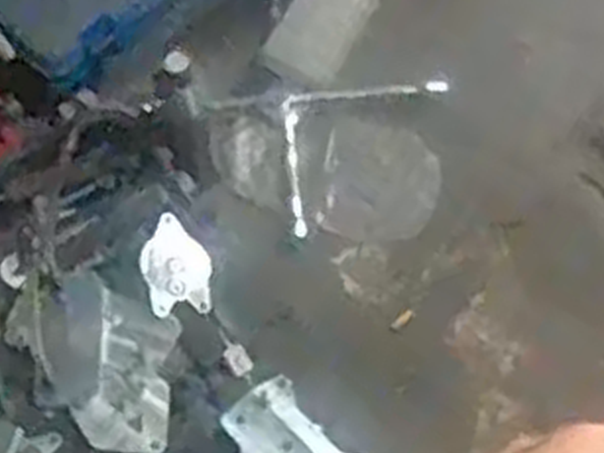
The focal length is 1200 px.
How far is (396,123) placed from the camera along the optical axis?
65.12 inches

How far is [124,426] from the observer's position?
137.4 cm

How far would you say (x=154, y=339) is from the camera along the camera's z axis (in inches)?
55.64

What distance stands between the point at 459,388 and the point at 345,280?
0.195 metres

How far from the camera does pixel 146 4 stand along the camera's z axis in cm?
161.9

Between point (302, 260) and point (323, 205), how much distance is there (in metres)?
0.093

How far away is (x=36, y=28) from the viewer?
5.099ft

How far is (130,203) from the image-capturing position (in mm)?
1535

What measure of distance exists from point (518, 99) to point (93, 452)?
75.1cm

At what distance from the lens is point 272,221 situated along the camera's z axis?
157.5 cm

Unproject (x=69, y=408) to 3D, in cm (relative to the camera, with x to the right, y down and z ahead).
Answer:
(-27.0, 21.2, 138.8)

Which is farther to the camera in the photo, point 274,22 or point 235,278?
point 274,22

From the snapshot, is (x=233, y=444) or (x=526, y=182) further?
(x=526, y=182)

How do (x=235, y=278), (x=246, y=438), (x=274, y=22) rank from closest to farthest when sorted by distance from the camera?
(x=246, y=438)
(x=235, y=278)
(x=274, y=22)

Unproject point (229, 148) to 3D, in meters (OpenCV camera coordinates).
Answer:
(-0.098, -0.105, 1.618)

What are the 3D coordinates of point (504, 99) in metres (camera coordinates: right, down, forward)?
(0.278, -0.175, 1.667)

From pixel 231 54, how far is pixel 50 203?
33.2cm

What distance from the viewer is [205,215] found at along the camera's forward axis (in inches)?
60.74

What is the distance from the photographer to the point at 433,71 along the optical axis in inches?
66.17

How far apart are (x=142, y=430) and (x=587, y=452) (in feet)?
3.731

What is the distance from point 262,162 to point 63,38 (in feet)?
1.024

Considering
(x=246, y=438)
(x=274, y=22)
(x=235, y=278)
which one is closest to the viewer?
(x=246, y=438)

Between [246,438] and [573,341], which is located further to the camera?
[573,341]
